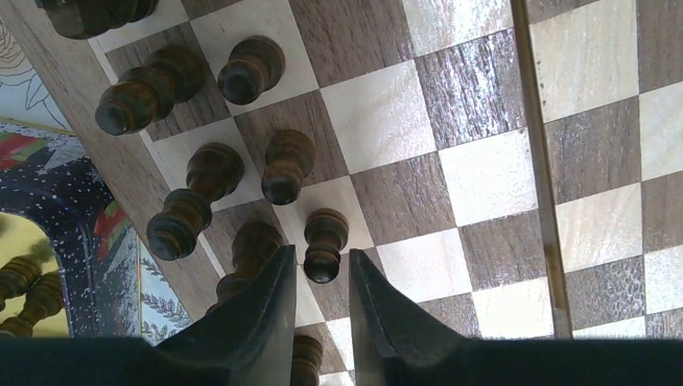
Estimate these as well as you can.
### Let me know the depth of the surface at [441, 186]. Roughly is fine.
15 cm

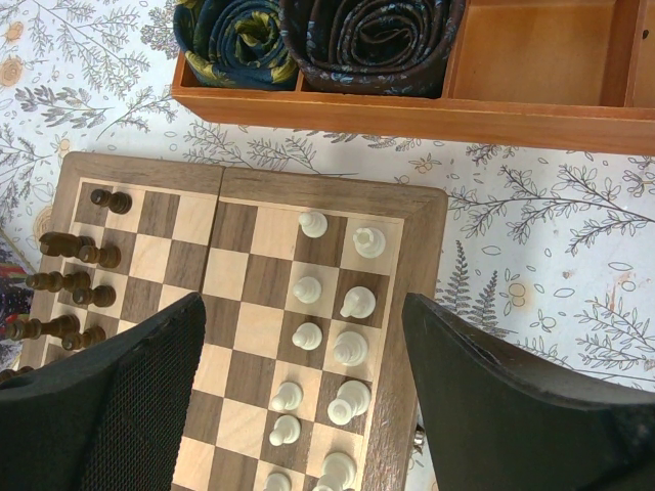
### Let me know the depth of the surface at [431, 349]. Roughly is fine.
12 cm

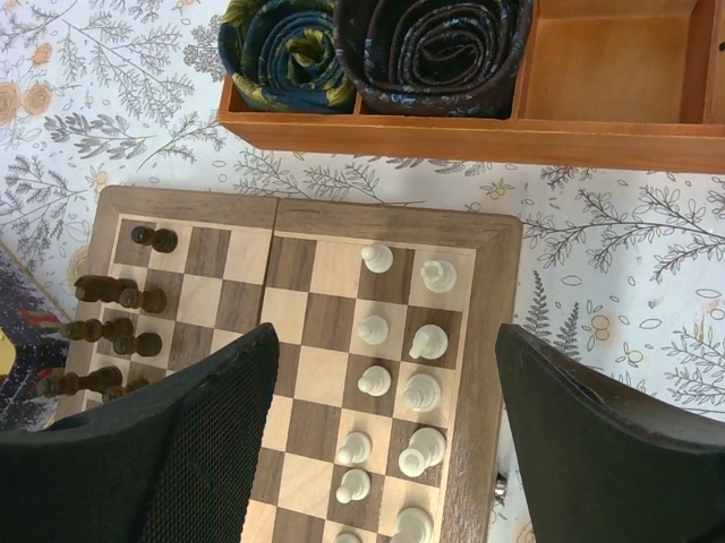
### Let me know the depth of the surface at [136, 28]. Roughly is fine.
39 cm

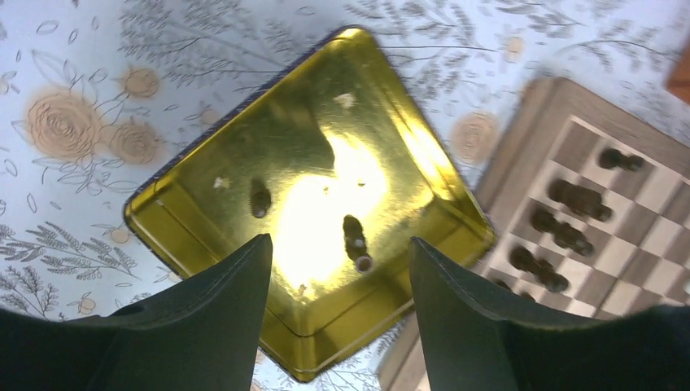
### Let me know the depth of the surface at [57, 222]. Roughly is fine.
23 cm

